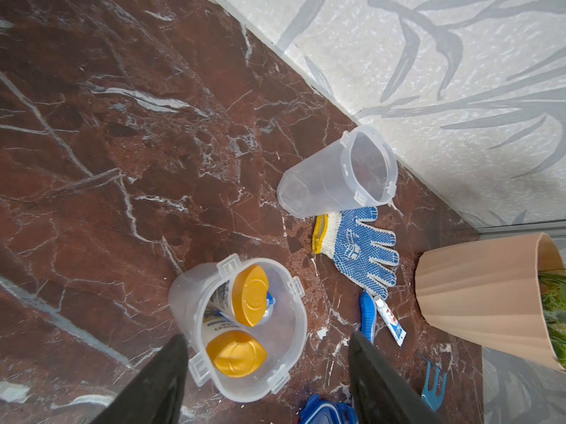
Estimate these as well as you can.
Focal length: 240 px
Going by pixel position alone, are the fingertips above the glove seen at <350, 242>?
No.

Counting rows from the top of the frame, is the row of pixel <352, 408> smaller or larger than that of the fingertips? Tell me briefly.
The row number is larger for pixel <352, 408>.

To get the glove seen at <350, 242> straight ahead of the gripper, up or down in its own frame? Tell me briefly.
The gripper should go down.

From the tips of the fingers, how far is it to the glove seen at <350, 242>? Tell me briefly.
My estimate: 34.0 centimeters.

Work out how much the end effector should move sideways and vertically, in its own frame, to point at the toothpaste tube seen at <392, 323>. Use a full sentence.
The gripper should go 22.4 centimeters to the right and 26.9 centimeters down.

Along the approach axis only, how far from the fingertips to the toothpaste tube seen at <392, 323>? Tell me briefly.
23.0 centimeters along the approach axis.

